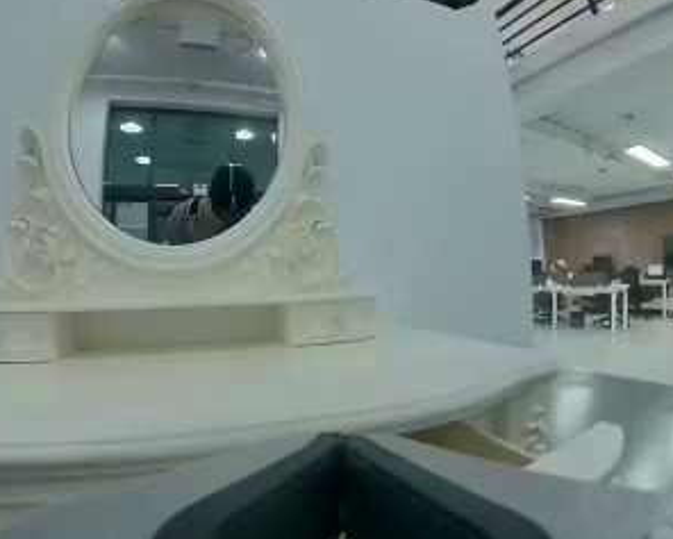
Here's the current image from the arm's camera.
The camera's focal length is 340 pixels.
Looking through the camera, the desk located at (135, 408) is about 28.9 cm away.
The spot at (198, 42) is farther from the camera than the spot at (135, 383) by 29.0 cm.
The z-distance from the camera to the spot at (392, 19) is 83.7 cm.
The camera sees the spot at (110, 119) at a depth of 58.7 cm.
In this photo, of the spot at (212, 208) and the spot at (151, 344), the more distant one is the spot at (212, 208).
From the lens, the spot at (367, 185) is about 77.9 cm away.
